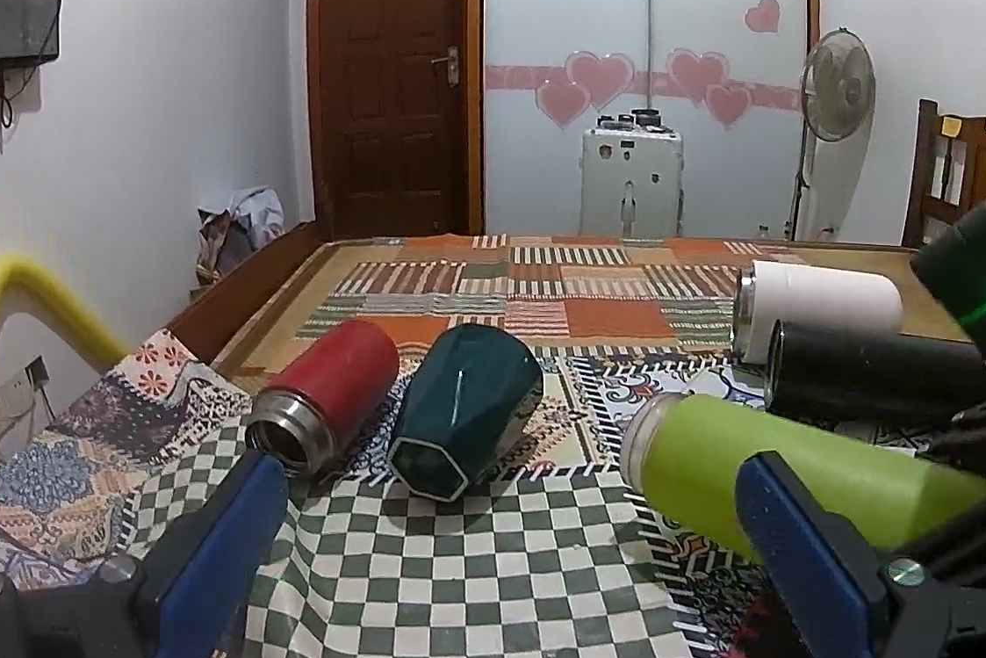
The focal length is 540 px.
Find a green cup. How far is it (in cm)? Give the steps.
Location: (474, 394)
Opposite edges: (412, 491), (511, 335)
Apparent size = √((511 - 412)² + (491 - 335)²) = 185 px
True size ≈ 10.1 cm
Depth = focal length × true size / apparent size = 540 × 10.1 / 185 = 29.5 cm
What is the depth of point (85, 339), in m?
1.06
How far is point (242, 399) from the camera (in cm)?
55.6
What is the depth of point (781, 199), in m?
2.23
